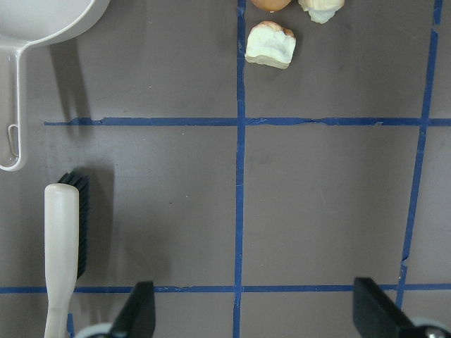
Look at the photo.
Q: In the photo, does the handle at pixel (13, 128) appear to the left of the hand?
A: yes
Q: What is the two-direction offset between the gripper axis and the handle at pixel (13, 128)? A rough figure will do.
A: Move 9 in left and 3 in up.
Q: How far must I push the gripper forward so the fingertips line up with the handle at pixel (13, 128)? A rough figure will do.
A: I'd say 8 in.
